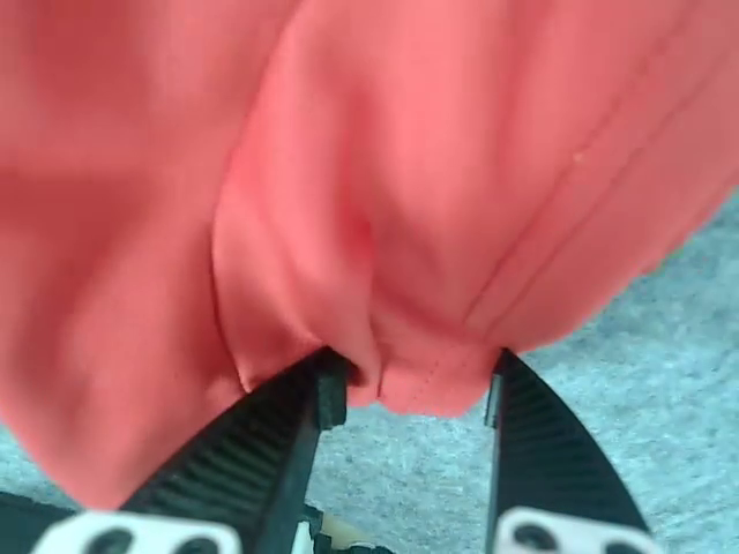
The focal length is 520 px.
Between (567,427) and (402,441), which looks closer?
(567,427)

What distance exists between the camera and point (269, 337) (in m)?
0.122

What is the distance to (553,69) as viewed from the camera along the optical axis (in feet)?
0.283

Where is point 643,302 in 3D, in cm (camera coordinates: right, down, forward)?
(5.7, 0.5, 11.3)

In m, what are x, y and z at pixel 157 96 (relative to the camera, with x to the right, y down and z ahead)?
(-0.040, -0.033, 0.094)

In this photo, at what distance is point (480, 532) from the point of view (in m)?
0.175

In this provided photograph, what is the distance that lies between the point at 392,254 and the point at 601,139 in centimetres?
4.4

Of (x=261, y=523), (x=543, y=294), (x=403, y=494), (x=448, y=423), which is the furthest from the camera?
(x=403, y=494)

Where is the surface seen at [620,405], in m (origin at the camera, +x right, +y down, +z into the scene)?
(0.062, 0.033, 0.135)

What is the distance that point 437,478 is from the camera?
16.0 centimetres

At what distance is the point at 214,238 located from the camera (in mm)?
111

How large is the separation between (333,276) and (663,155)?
0.065m

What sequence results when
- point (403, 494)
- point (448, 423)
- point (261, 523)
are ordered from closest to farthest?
point (261, 523) → point (448, 423) → point (403, 494)

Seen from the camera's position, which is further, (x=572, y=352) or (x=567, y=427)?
(x=572, y=352)

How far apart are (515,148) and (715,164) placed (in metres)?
0.034

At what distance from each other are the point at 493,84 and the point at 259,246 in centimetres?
5.6

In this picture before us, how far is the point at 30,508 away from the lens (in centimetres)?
18.0

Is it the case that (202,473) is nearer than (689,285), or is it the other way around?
(202,473)

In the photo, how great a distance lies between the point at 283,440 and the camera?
0.097m

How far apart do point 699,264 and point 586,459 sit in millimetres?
48

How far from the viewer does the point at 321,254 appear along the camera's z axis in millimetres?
106

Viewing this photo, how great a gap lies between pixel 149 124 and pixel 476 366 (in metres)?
0.085

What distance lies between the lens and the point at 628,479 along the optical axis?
156 millimetres
